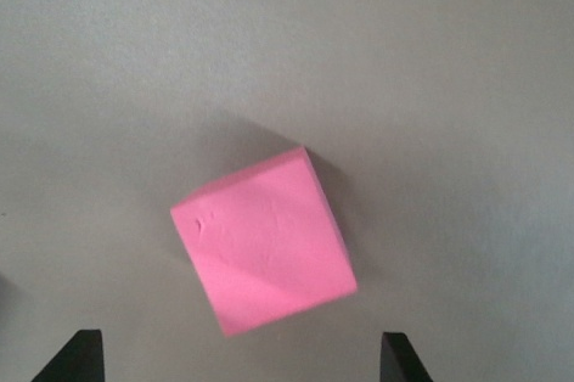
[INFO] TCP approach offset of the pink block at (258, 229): 3.3 cm.
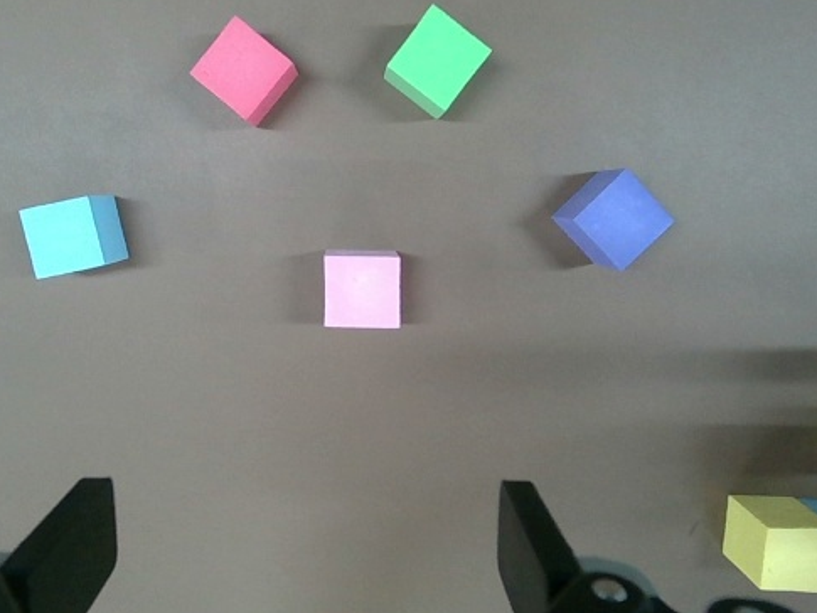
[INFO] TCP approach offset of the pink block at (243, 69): 37.4 cm.
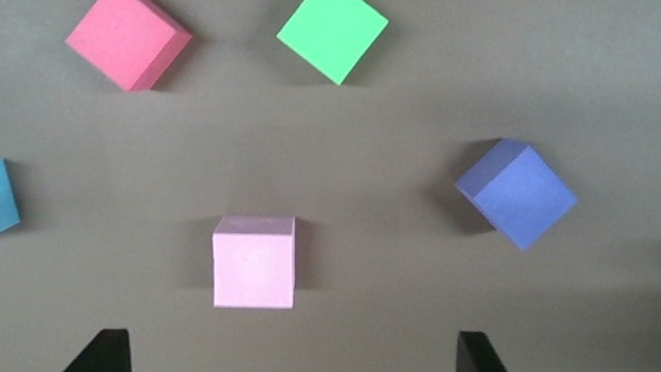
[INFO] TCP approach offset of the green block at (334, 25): 25.8 cm.
